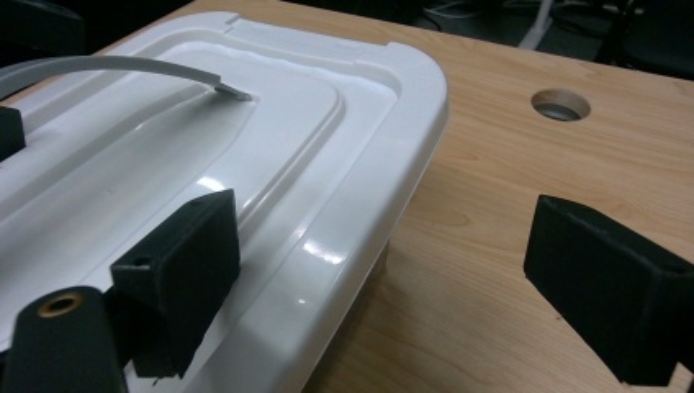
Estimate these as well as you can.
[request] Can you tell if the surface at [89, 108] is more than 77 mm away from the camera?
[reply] yes
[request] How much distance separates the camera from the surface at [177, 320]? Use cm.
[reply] It's 6.4 cm away.
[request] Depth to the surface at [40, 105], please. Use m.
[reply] Around 0.137 m.
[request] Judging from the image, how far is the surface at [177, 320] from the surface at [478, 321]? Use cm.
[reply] Just about 18.6 cm.
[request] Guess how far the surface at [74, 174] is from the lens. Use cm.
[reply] 12.6 cm or so.
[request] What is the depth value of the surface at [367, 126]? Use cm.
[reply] Its depth is about 13.5 cm.
